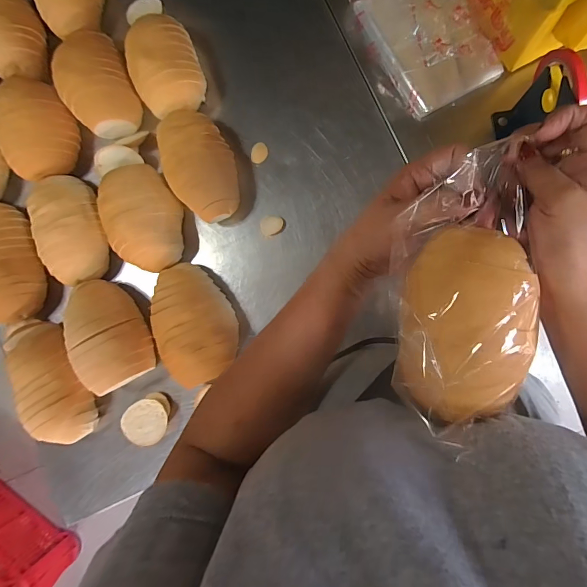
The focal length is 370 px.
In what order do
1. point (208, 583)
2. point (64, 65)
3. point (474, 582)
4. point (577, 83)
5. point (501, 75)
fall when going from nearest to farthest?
point (474, 582), point (208, 583), point (577, 83), point (501, 75), point (64, 65)

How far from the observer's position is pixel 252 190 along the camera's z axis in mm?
513

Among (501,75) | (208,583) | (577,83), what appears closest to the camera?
(208,583)

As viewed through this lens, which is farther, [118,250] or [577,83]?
[118,250]

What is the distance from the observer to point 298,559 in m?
0.187

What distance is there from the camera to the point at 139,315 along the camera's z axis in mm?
515

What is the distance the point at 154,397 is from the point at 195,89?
40.5 centimetres

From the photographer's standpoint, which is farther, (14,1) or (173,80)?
(14,1)

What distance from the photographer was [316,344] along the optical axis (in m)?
0.304

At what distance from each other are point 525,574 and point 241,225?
0.448 meters

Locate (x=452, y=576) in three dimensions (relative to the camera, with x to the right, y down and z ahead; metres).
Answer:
(0.070, 0.118, 0.165)

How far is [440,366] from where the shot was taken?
22.1 centimetres

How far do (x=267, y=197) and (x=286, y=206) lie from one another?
29 millimetres

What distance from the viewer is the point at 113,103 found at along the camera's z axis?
502mm

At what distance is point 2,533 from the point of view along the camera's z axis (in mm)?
1218

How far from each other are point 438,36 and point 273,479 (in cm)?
48.4

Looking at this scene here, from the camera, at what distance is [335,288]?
0.961 ft

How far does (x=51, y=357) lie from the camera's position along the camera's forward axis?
505mm

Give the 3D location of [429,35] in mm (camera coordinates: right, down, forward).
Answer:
(166, -317, 398)

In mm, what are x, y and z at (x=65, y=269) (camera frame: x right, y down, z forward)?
(-276, -37, 515)

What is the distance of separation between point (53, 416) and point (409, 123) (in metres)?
0.576

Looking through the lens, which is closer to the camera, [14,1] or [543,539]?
[543,539]

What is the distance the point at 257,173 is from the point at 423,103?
0.801 ft
